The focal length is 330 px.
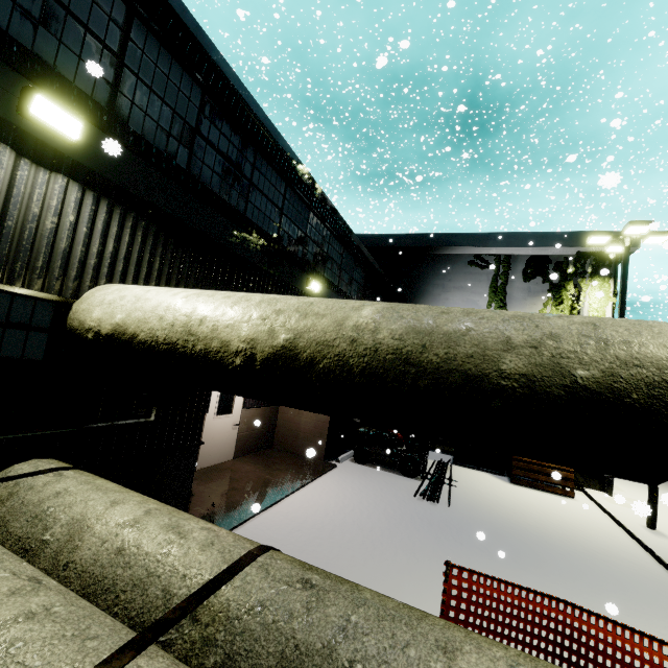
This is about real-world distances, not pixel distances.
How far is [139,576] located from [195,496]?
18.2 ft

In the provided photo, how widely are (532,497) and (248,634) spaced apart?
475 inches

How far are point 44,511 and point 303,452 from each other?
9.27m

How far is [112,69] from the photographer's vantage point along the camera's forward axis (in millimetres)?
4051

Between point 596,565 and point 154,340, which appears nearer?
point 154,340

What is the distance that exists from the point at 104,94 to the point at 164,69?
1129 mm

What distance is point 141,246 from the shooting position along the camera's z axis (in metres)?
4.48

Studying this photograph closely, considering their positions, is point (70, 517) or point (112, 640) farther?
point (70, 517)

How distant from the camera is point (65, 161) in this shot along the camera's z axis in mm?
3580

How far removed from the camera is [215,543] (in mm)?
2449

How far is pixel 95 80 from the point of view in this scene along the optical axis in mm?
3898

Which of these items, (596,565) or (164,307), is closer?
(164,307)

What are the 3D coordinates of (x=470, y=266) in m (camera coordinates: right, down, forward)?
(7.05, -3.49, 17.30)

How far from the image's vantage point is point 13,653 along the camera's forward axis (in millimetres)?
1430

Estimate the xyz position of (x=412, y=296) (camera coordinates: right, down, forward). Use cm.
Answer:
(429, -202, 1817)

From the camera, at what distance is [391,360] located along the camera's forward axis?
7.72 ft

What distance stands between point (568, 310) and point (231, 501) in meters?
16.0

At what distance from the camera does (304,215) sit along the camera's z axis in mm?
8664

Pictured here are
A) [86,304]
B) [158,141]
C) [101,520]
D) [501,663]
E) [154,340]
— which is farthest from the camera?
[158,141]

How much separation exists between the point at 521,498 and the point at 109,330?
12.2 m

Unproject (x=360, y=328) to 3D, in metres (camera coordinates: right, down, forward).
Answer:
(0.20, -0.04, 2.53)

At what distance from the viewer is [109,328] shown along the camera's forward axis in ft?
11.5

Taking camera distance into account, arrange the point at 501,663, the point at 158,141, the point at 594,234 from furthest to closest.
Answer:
the point at 594,234
the point at 158,141
the point at 501,663
